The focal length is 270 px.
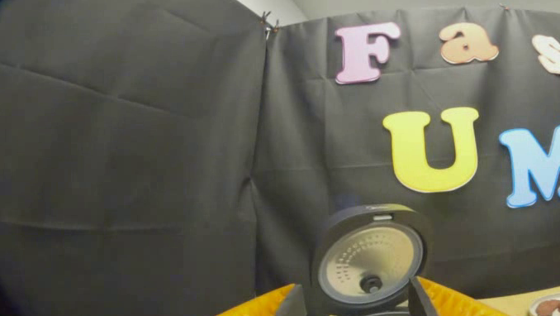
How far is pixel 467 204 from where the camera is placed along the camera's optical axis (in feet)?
2.31

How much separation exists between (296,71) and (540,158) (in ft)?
3.70

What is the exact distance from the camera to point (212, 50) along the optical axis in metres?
1.03

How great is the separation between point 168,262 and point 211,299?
8.58 inches

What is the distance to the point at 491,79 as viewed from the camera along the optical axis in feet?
2.42

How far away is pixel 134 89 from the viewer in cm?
72.1

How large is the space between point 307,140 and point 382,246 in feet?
2.24

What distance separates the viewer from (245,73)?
3.801 ft

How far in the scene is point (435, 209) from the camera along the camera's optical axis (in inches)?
29.82

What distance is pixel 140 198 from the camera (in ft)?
2.30

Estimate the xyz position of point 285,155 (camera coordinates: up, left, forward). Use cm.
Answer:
(0.9, -2.1, 105.9)

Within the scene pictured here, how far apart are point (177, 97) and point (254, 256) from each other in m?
0.74

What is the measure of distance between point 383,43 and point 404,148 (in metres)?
0.58

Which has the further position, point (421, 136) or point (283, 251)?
point (283, 251)

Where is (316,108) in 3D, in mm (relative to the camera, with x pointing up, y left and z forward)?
(232, -148, 1074)

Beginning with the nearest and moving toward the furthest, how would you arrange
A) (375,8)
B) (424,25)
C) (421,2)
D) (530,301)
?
(530,301), (424,25), (421,2), (375,8)

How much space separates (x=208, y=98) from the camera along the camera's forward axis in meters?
0.98

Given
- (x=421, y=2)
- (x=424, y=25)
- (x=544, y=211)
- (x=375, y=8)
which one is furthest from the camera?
(x=375, y=8)

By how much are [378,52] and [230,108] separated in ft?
2.28

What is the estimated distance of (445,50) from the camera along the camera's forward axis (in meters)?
0.87

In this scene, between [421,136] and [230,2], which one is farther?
[230,2]

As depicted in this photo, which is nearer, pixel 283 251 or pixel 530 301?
pixel 530 301

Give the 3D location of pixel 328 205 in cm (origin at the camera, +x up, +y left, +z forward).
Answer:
(-19.9, -17.2, 94.3)
